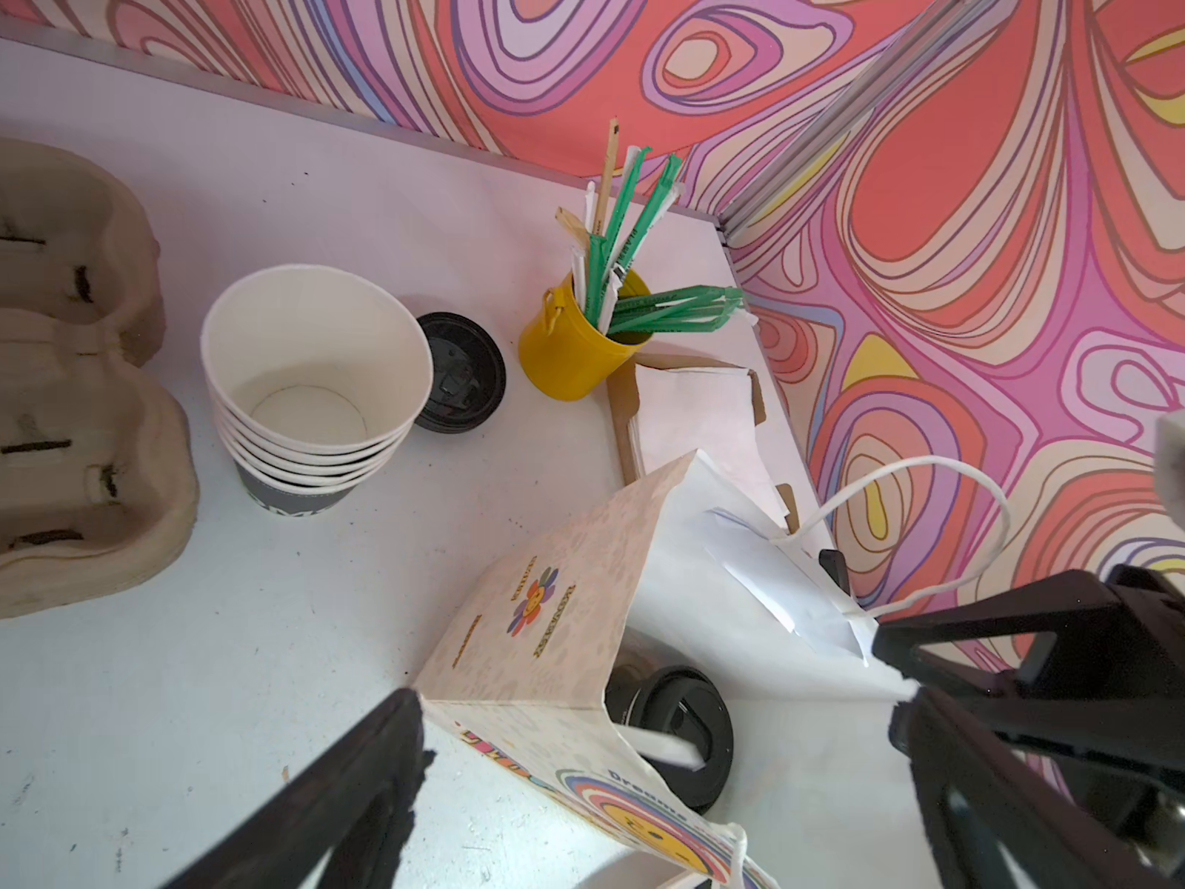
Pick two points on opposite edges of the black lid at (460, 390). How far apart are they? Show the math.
Real size ≈ 9.3 cm
Opposite edges: (459, 432), (462, 317)
Size in the image = sqrt((462 - 459)^2 + (432 - 317)^2) = 115 px
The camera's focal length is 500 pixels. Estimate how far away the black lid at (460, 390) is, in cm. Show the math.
Distance = focal length * real size / size in the image = 500 * 9.3 / 115 = 40.4 cm
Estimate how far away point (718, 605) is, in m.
0.329
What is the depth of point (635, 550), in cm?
21.4
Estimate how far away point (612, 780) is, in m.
0.210
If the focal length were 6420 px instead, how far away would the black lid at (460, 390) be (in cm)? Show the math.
Distance = focal length * real size / size in the image = 6420 * 9.3 / 115 = 519.2 cm
